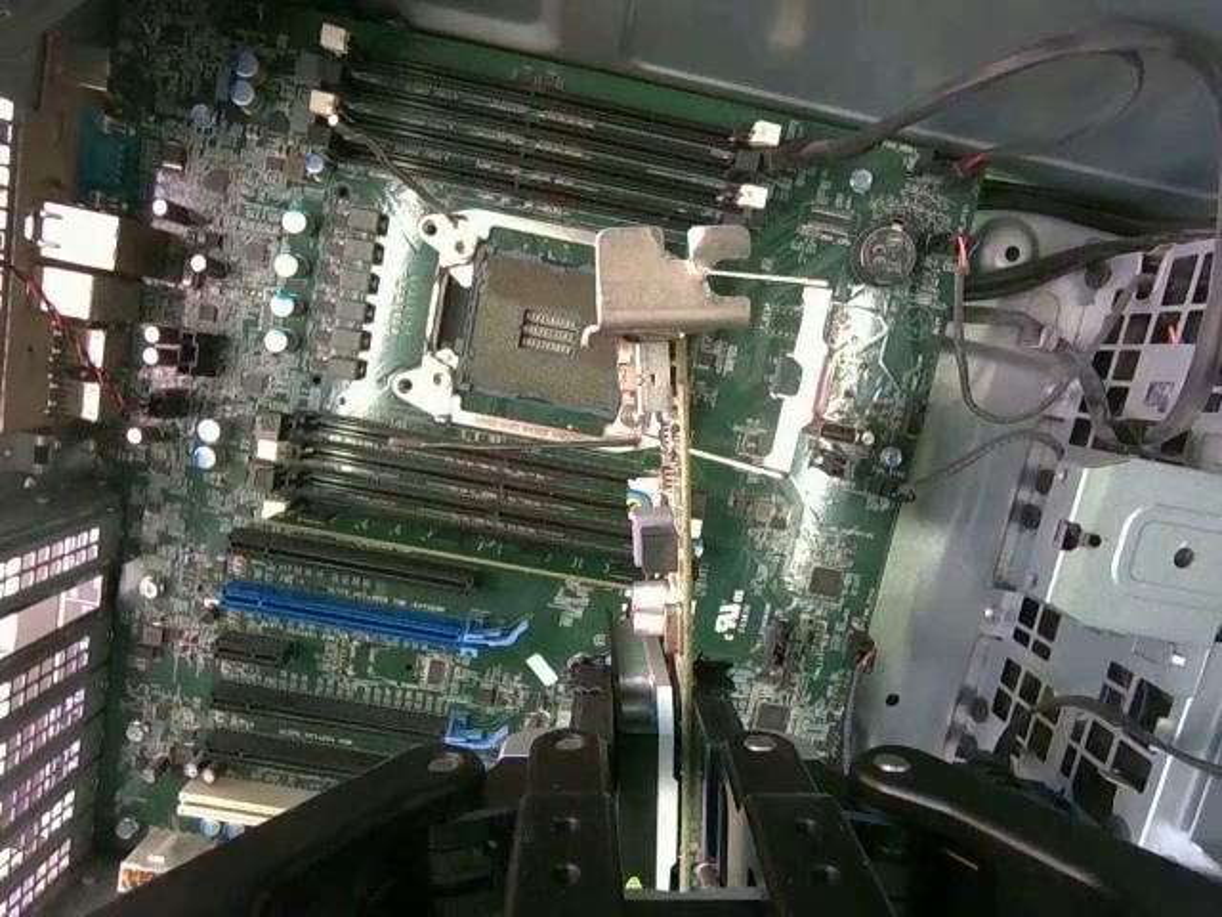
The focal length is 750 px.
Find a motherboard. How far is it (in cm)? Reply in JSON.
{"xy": [516, 373], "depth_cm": 27.1}
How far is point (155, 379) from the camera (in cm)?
26.7
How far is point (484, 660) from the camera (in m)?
0.29
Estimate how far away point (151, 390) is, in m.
0.27
